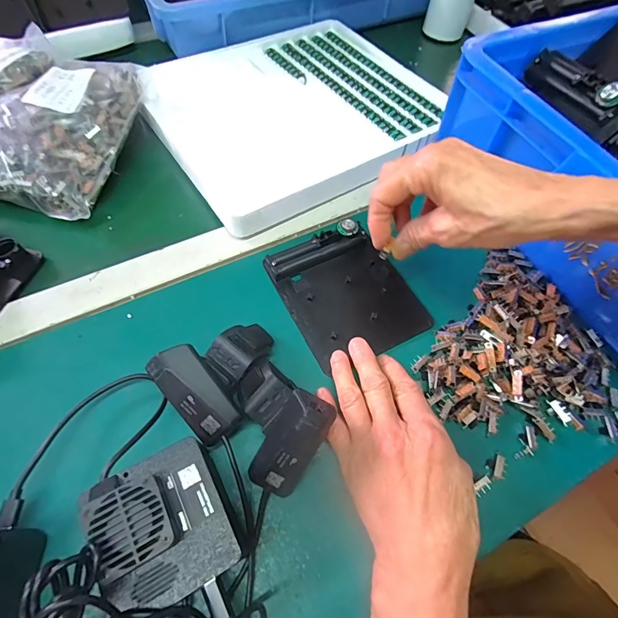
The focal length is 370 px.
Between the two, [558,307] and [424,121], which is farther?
[424,121]

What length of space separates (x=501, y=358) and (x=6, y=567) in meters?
0.357

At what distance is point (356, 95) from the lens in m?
0.464

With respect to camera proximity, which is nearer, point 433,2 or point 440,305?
point 440,305

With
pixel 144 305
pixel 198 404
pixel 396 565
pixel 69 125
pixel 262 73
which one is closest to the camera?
pixel 396 565

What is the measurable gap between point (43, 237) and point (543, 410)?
475 millimetres

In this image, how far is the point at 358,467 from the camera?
0.244 m

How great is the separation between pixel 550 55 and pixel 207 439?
0.465m

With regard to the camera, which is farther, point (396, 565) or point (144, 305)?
point (144, 305)

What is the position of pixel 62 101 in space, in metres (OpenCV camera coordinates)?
(-0.253, -0.214, 0.381)

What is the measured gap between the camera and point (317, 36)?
53.9 cm

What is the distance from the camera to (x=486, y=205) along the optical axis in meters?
0.212

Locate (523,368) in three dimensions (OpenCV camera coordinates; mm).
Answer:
(171, 47, 296)

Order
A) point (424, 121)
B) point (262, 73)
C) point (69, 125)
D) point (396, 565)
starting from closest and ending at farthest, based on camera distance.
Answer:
1. point (396, 565)
2. point (69, 125)
3. point (424, 121)
4. point (262, 73)

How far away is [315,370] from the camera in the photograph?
30.3cm

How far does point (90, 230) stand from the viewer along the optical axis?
1.211ft

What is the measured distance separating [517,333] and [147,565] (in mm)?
308

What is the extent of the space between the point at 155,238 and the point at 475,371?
0.316 meters

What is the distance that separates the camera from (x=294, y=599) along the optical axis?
0.228 m

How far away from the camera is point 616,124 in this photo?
0.324 meters

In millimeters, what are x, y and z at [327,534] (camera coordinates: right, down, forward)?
(13, 150, 247)

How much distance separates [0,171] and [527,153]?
0.480 meters

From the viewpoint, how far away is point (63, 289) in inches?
13.00
